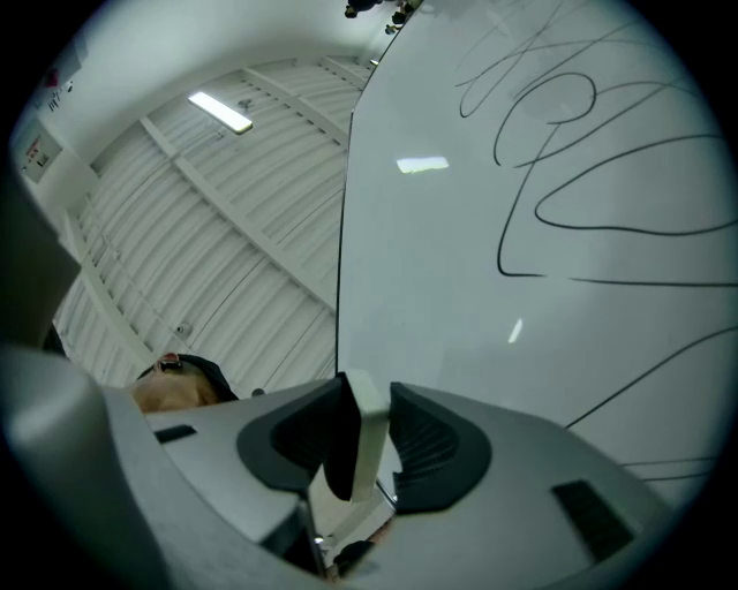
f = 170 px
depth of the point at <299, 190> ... 1.64m
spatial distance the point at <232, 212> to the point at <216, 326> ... 1.01m
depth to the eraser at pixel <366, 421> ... 0.09m
